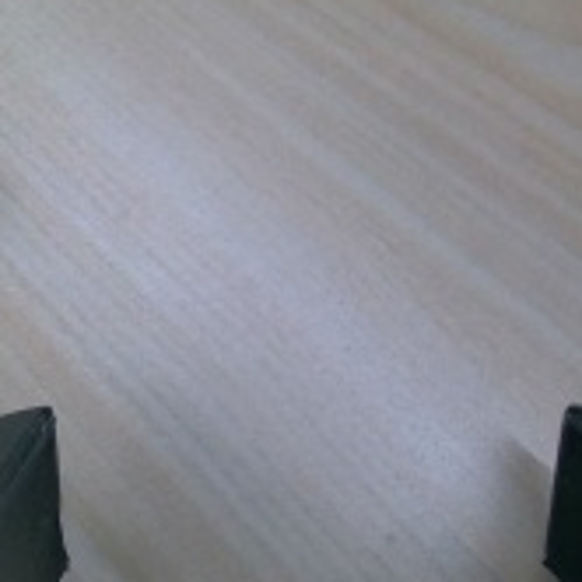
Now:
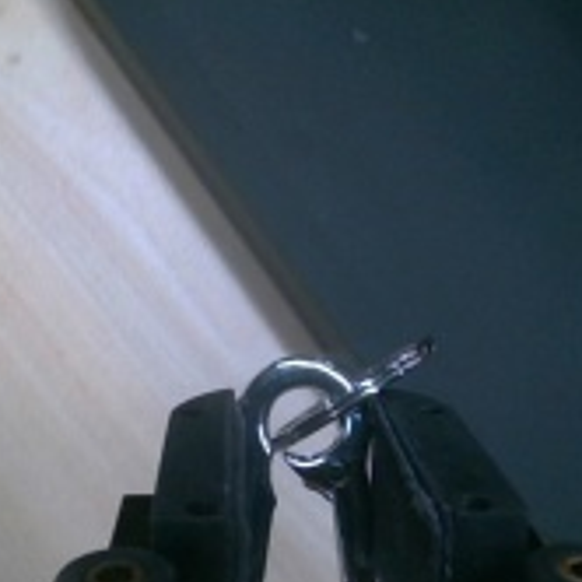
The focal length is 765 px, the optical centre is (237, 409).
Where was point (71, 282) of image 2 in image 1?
out of view
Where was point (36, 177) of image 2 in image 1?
out of view
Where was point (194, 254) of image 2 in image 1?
out of view
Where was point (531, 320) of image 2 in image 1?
out of view
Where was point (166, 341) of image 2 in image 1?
out of view
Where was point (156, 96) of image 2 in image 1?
out of view
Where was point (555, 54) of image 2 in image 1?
out of view
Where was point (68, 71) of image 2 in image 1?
out of view
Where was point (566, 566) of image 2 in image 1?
on the gripper
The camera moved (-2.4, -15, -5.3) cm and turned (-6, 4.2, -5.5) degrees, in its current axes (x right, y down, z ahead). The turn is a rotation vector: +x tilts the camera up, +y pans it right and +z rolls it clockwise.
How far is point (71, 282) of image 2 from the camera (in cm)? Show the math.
In image 1: out of view, so can't triangulate
Depth by eye ≈ 19.6 cm
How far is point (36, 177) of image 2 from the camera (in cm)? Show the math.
In image 1: out of view, so can't triangulate
Depth by eye ≈ 20.0 cm
